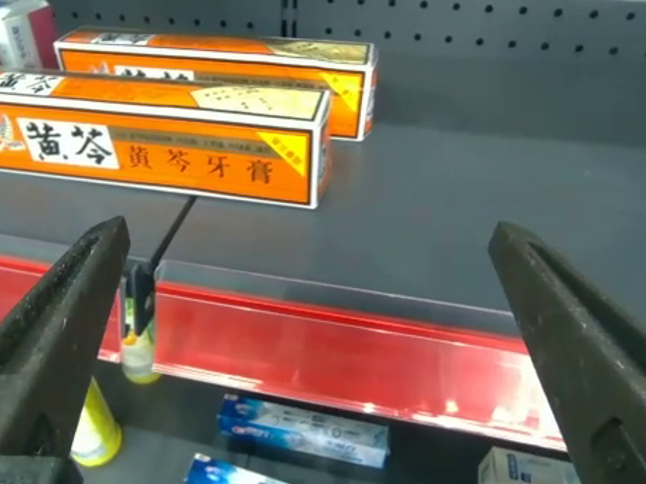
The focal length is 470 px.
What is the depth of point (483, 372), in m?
0.178
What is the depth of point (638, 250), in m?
0.209
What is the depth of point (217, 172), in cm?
22.7
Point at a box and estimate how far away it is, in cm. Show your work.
Pixel: (185, 136)
Edge pixels: (133, 185), (140, 80)
Span in pixels = sqrt((140 - 133)**2 + (185 - 80)**2) = 105 px
True span ~ 5.2 cm
Depth = focal length * true span / span in pixels = 470 * 5.2 / 105 = 23.3 cm
